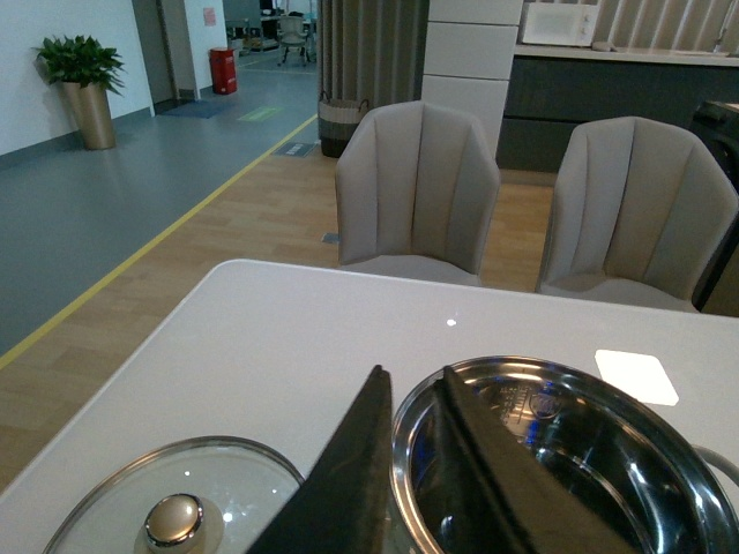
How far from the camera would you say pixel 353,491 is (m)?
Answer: I'd say 0.064 meters.
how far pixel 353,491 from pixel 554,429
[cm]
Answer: I'd say 39.4 centimeters.
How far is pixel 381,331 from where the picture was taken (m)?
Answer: 0.697 meters, roughly.
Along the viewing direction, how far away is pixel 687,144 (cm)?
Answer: I'd estimate 121.7 centimeters.
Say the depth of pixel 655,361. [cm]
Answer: About 65.8 centimeters.
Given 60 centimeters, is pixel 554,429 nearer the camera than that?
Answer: yes
